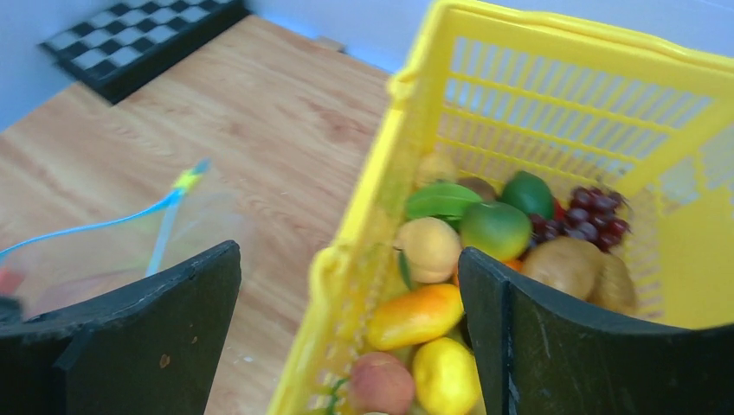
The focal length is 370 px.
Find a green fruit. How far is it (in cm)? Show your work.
Location: (495, 226)
Edge pixels: (463, 216), (529, 242)
Apparent size = sqrt((529 - 463)^2 + (242 - 216)^2) = 71 px
Physical size: about 7.2 cm
Depth = focal length * physical size / apparent size = 370 * 7.2 / 71 = 37.5 cm
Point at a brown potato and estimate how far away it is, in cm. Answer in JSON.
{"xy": [564, 264], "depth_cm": 35.5}
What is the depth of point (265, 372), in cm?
40.8
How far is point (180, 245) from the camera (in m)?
0.476
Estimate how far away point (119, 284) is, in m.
0.448
